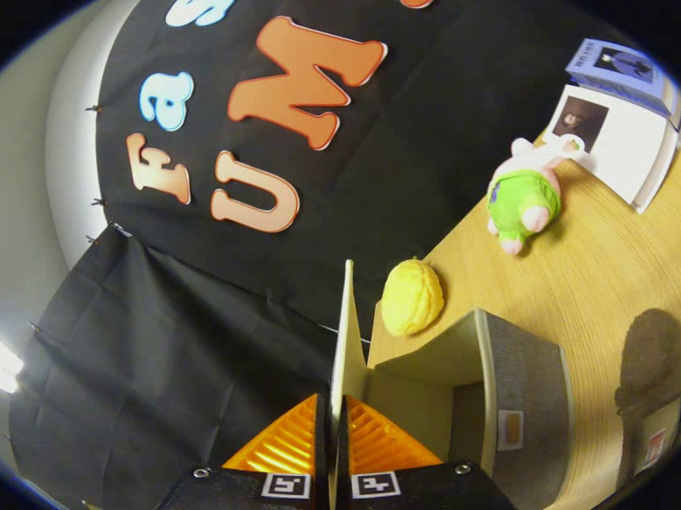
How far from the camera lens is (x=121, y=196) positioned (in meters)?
0.949

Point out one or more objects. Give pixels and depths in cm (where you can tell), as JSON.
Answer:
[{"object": "grey storage box", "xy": [525, 405], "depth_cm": 16.1}, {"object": "yellow round toy", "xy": [413, 297], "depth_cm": 53.7}, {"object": "dark shoe", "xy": [656, 379]}, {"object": "wooden table", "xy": [595, 274]}]

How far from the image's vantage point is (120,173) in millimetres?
860

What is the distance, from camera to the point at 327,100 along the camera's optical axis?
582mm

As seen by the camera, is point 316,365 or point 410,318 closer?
point 410,318

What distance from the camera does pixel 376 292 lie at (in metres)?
1.025

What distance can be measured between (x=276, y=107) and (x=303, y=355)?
0.937 m

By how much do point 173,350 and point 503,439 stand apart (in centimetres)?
102.0

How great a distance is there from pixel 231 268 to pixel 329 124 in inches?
29.63

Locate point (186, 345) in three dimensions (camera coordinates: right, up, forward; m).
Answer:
(-0.544, -0.357, 0.861)

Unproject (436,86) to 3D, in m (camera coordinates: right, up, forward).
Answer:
(0.211, 0.429, 0.500)

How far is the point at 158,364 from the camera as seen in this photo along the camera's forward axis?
2.571 ft

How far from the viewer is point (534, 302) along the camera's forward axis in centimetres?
34.0

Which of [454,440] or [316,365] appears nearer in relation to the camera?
[454,440]

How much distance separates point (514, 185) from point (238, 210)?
2.621ft

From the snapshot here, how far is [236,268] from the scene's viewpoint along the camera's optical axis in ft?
3.577

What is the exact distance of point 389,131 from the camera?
0.610m

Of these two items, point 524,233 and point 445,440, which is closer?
point 445,440
